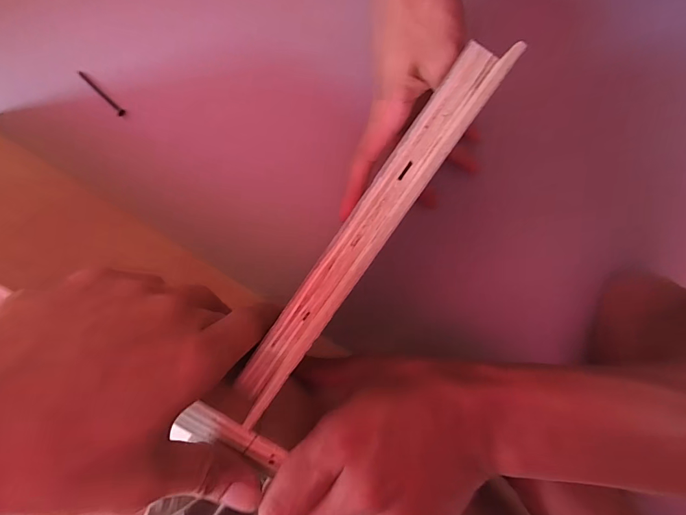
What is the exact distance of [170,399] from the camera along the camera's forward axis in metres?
0.15

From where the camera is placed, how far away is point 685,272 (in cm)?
32.6

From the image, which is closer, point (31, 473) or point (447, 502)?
point (31, 473)

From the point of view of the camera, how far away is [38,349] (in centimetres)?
13.6

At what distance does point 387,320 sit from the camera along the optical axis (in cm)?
59.0

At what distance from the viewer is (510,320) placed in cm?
47.8

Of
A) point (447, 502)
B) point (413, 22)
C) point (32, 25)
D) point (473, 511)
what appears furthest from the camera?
point (32, 25)

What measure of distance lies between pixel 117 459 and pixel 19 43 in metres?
0.35

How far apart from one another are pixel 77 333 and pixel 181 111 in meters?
0.26

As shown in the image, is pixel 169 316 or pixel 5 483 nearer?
pixel 5 483

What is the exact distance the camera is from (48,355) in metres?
0.14

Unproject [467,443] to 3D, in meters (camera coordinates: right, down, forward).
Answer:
(0.065, 0.097, 0.199)

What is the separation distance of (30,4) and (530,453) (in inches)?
18.84

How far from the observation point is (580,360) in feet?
1.28

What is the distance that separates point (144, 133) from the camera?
33.5cm

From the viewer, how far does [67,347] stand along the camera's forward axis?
140mm

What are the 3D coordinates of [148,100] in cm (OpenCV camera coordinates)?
(-17.2, -13.9, 33.8)

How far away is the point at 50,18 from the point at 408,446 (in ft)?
1.37

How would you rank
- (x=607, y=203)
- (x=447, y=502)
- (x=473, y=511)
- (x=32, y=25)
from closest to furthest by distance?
(x=447, y=502)
(x=473, y=511)
(x=32, y=25)
(x=607, y=203)

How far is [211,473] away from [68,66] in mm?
340

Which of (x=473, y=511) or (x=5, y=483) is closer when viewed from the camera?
(x=5, y=483)

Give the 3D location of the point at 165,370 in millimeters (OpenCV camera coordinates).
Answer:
(-72, 46, 154)

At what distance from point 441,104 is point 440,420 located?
160mm
